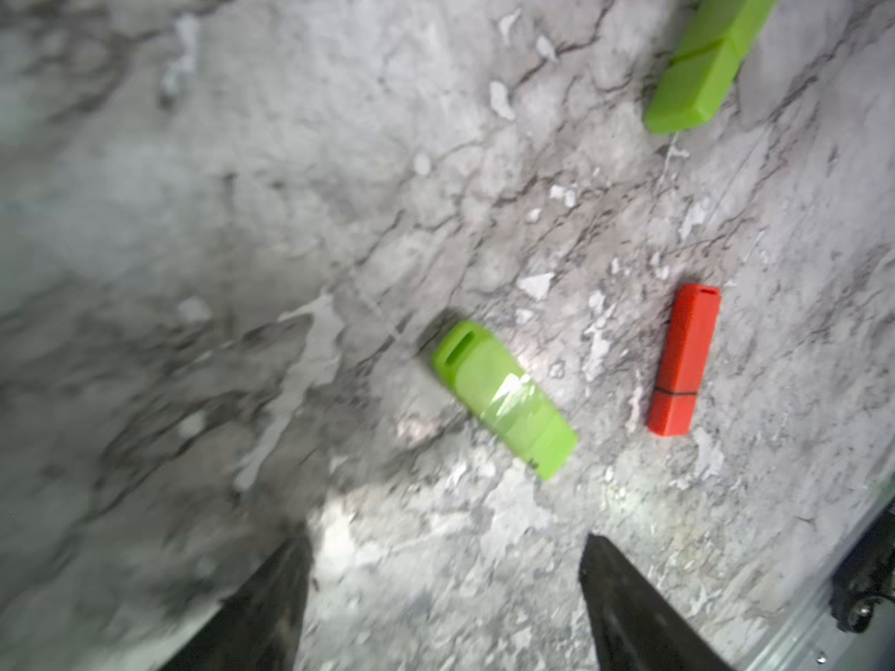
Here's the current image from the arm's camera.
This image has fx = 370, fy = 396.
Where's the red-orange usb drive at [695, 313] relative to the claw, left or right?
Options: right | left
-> right
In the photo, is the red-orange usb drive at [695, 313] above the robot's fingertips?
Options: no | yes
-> yes
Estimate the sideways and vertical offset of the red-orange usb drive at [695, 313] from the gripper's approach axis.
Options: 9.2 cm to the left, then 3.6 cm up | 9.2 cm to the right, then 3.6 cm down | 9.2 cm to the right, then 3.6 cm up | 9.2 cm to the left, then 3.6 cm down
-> 9.2 cm to the right, then 3.6 cm up
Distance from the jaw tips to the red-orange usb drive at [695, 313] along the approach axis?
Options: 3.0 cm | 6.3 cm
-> 6.3 cm
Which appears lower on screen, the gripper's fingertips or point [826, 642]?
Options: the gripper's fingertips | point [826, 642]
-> point [826, 642]
